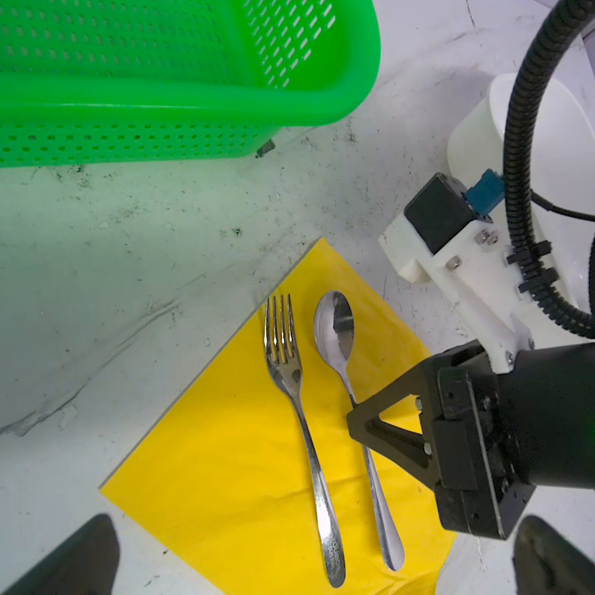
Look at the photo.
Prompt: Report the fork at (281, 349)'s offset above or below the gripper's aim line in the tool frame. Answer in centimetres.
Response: 4.5 cm down

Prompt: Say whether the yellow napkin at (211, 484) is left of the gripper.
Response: Yep

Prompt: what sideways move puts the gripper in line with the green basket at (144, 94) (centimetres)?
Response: 6.4 cm to the left

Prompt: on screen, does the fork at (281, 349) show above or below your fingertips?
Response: Above

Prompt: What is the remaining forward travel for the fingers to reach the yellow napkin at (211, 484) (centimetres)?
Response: 9.4 cm

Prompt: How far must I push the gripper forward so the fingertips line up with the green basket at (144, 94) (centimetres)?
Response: 10.8 cm

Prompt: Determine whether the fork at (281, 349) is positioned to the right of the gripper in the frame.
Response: Nope

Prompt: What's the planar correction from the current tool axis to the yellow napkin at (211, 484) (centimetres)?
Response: 5.8 cm to the left / 8.7 cm down

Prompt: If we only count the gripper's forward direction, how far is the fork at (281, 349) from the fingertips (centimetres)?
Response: 15.6 cm

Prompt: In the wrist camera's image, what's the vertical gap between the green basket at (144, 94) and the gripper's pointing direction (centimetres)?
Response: 9.0 cm up

